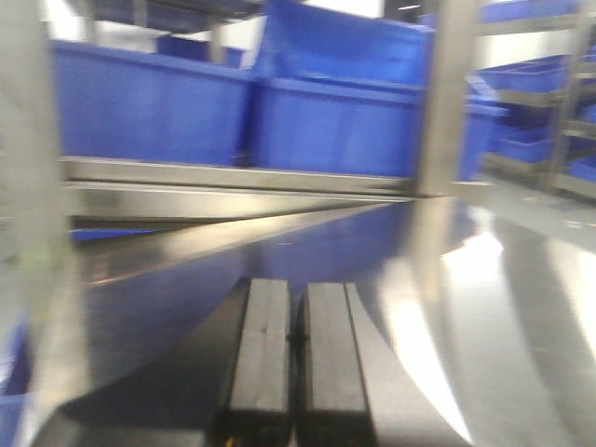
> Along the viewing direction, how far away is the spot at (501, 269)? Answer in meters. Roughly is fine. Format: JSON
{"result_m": 0.55}
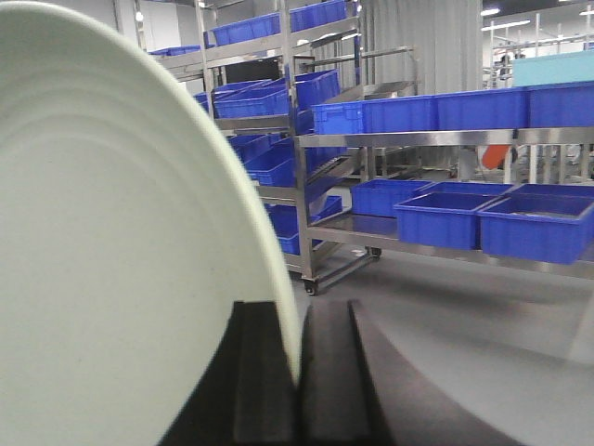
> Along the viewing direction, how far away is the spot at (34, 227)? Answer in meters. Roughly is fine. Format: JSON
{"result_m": 0.18}
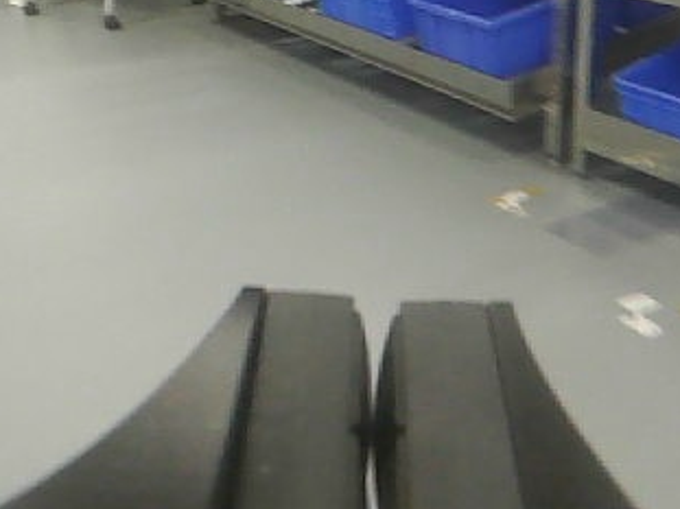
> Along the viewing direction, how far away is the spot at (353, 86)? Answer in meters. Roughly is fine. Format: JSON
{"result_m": 3.09}
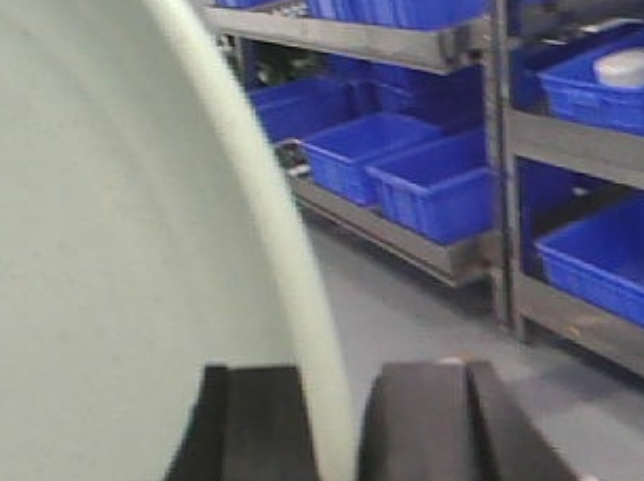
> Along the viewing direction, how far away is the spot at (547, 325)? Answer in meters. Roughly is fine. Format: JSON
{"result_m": 2.42}
